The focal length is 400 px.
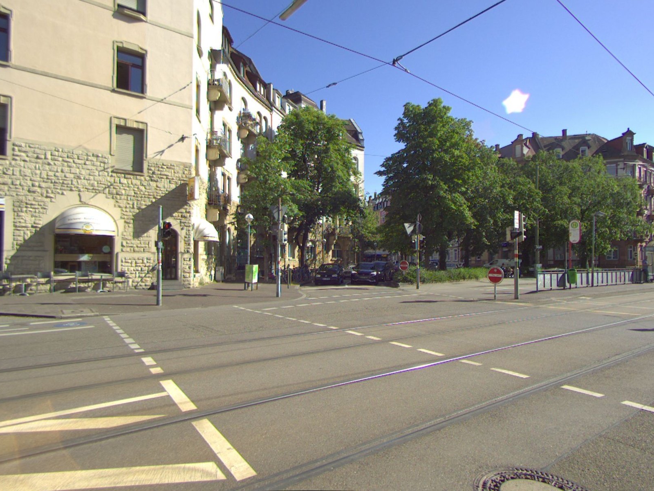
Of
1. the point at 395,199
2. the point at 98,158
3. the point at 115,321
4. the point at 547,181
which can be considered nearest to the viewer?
the point at 115,321

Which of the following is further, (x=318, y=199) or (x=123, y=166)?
(x=318, y=199)

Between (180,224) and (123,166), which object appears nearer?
(123,166)

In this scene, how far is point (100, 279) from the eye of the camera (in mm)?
17016

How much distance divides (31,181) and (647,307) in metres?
22.0

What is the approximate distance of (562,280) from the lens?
21.3 m

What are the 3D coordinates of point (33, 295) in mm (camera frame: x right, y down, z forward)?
(-10235, 1662, 13683)

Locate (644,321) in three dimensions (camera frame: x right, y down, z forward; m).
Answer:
(7.48, 1.73, 9.74)

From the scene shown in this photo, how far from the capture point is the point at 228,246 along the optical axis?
29488mm

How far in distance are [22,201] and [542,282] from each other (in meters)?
23.3

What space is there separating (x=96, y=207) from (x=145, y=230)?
2333 mm

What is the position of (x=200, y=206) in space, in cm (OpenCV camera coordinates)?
(-724, -217, 2272)

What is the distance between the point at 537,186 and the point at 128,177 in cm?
3185

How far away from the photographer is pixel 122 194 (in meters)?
17.6

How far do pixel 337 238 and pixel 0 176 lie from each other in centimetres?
3719

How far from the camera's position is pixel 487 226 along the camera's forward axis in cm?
3381

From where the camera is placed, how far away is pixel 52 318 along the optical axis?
10394 millimetres

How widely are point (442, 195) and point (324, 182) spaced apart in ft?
37.3

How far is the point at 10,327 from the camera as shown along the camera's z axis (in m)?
8.82

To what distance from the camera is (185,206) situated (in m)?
19.3

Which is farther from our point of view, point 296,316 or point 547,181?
point 547,181

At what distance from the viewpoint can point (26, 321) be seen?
980cm

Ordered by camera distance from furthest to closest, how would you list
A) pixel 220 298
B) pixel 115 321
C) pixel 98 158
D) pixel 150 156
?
pixel 150 156 → pixel 98 158 → pixel 220 298 → pixel 115 321
